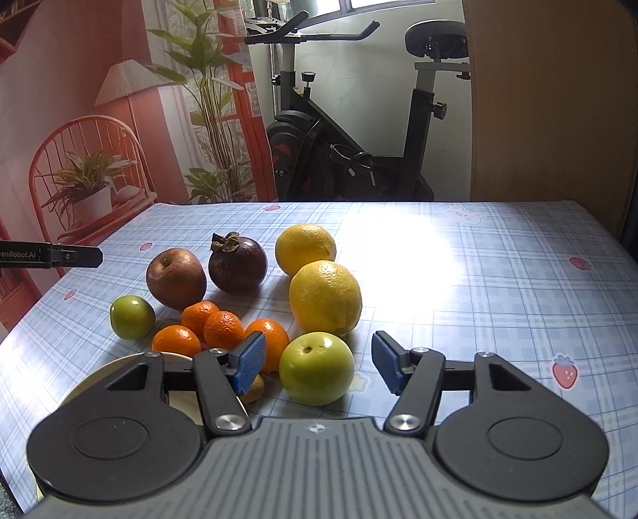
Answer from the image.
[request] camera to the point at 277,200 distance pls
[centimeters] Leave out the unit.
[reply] 132.7
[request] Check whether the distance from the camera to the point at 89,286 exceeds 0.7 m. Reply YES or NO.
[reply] NO
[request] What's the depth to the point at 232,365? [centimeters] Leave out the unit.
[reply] 9.5
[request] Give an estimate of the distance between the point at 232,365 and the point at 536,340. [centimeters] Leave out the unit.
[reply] 22.8
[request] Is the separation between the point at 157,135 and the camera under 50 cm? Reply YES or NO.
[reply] NO
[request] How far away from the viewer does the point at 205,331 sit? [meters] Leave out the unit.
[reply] 0.223
